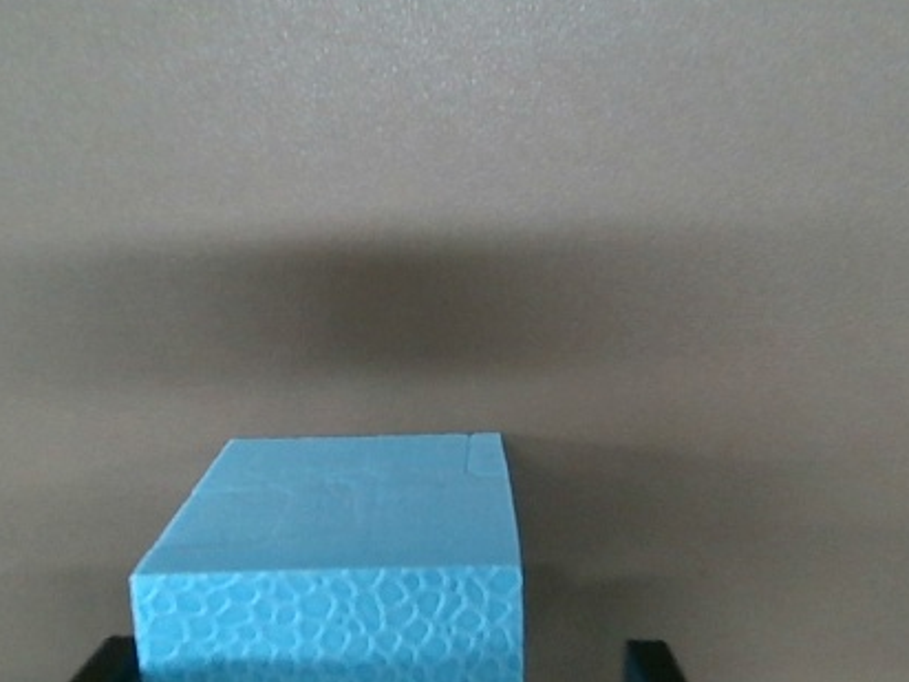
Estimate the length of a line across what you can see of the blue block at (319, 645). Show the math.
Actual span ≈ 5.8 cm
Edge pixels: (140, 645), (521, 645)
Apparent span = 521 − 140 = 381 px
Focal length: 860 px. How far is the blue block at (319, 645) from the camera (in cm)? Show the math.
Depth = focal length × actual span ÷ apparent span = 860 × 5.8 ÷ 381 = 13.1 cm
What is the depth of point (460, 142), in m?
0.168
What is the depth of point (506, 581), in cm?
12.7
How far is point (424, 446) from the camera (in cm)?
17.7
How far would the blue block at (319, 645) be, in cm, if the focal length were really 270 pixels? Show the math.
Depth = focal length × actual span ÷ apparent span = 270 × 5.8 ÷ 381 = 4.1 cm
